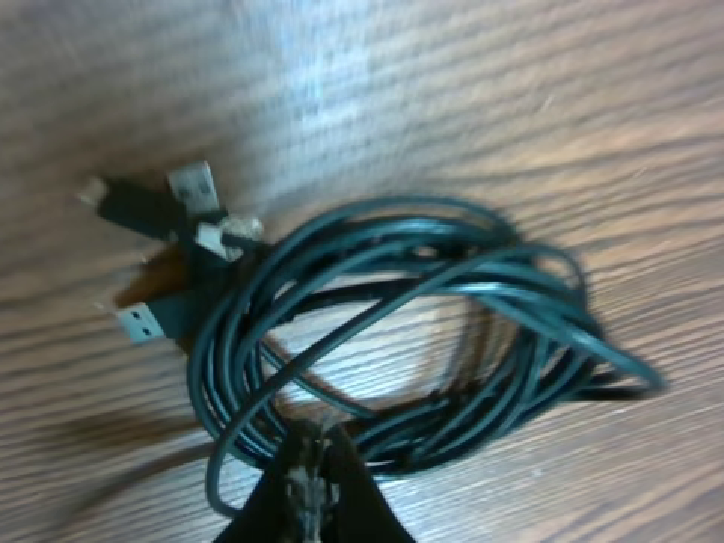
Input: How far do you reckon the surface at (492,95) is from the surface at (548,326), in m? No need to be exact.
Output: 0.07
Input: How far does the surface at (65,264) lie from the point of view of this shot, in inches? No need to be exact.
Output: 5
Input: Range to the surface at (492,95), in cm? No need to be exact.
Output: 16
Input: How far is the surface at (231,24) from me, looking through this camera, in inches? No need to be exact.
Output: 5
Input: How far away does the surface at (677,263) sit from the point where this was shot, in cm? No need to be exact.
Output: 20
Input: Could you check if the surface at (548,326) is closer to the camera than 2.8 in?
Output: No
